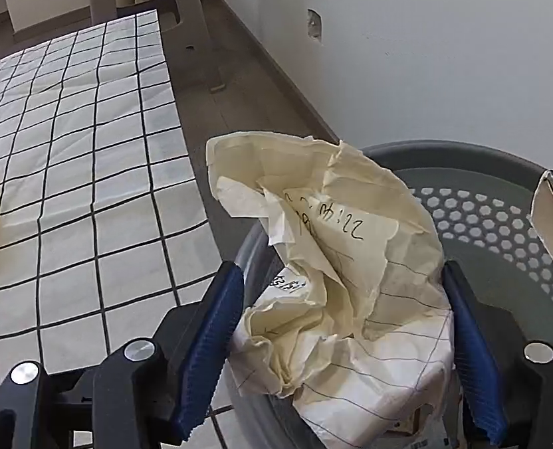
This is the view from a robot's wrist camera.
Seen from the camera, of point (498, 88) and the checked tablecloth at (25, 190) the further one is point (498, 88).
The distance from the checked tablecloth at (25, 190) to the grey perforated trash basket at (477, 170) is 36 cm.
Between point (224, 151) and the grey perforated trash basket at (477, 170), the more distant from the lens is the grey perforated trash basket at (477, 170).
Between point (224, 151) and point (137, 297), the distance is 14 cm.
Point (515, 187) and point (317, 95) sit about 73 cm from each other.
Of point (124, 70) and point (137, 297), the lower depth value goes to point (137, 297).
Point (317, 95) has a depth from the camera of 93 cm.
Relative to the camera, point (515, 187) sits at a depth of 26 cm.
